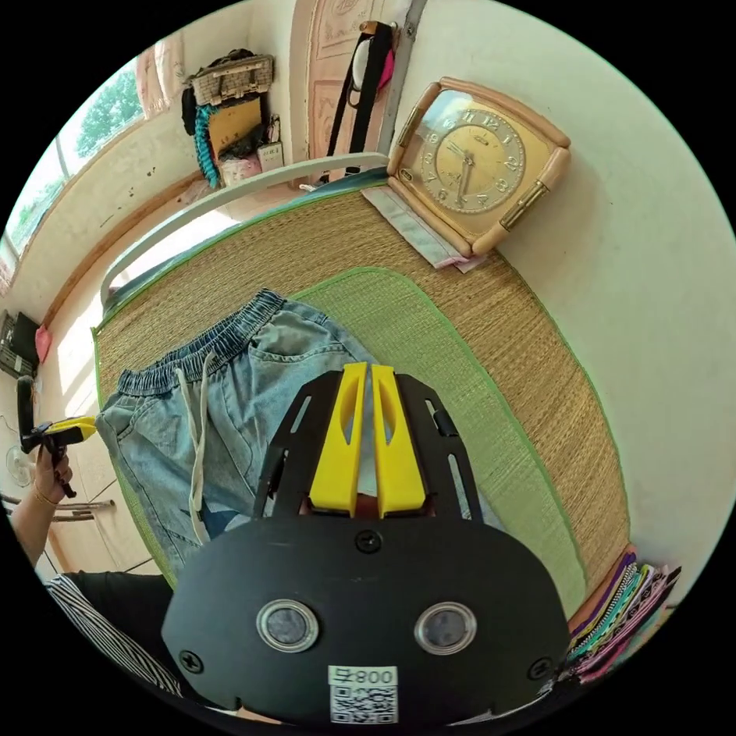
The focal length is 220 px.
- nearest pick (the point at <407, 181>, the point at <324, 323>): the point at <324, 323>
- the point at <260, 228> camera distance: 0.289 m
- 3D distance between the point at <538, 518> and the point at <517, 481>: 0.081 m
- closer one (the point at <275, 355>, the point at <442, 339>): the point at <275, 355>
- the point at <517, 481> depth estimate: 0.217 m
